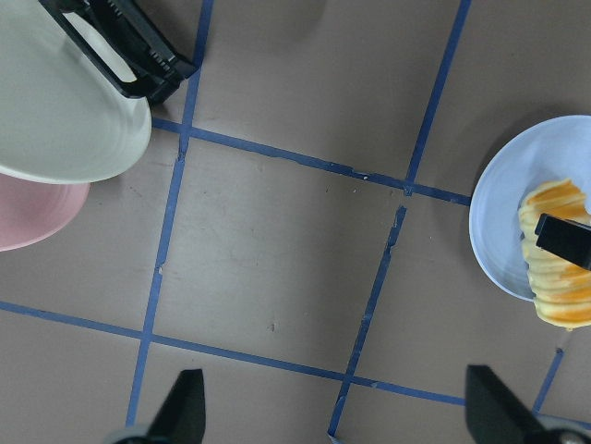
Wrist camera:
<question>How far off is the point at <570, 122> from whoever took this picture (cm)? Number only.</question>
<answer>42.2</answer>
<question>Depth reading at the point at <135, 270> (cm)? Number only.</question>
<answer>46.8</answer>
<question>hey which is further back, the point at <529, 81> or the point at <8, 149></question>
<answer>point at <529, 81></answer>
